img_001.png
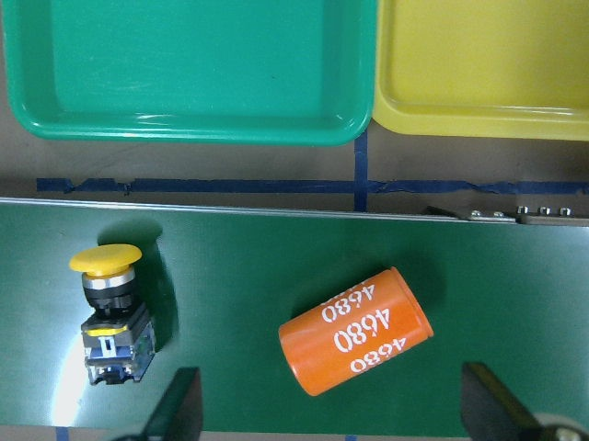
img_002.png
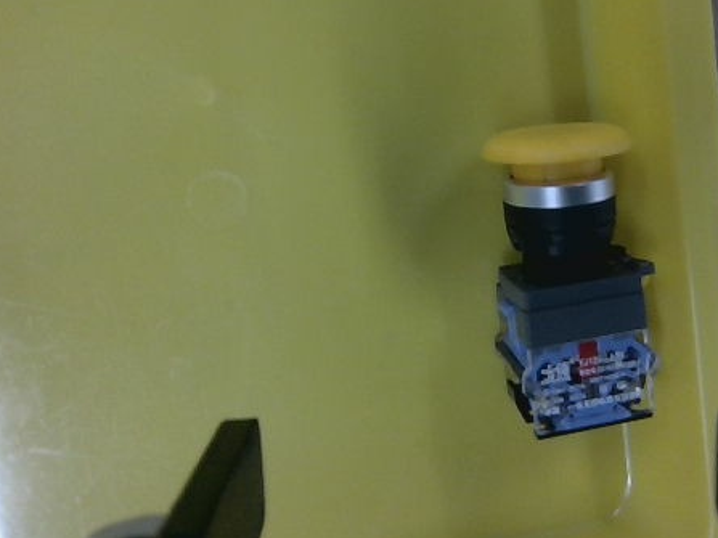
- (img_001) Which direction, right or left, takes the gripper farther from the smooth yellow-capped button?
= right
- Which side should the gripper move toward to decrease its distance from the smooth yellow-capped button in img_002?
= right
